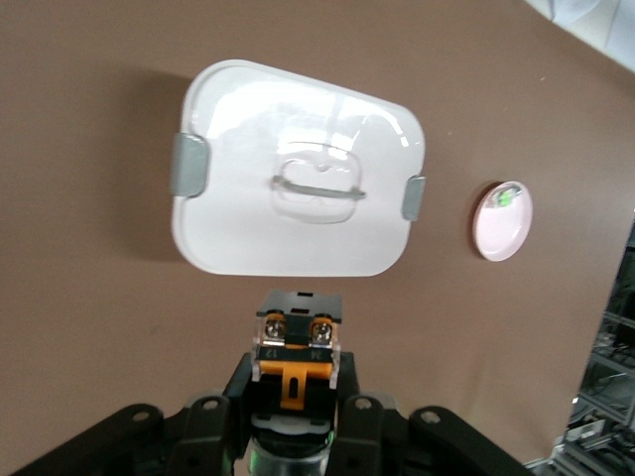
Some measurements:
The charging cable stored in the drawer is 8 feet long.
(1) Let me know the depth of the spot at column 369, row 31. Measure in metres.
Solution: ~0.625 metres
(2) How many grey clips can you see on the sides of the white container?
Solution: There are two grey clips on the sides of the white container.
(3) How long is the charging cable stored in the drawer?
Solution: The charging cable in the drawer is 8 feet long.
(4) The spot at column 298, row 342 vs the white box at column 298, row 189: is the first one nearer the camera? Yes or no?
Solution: Yes
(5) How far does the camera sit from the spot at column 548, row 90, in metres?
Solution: ~0.864 metres
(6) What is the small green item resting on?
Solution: The small green item is on the pale pink plate.
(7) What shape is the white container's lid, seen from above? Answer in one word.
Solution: Rectangular
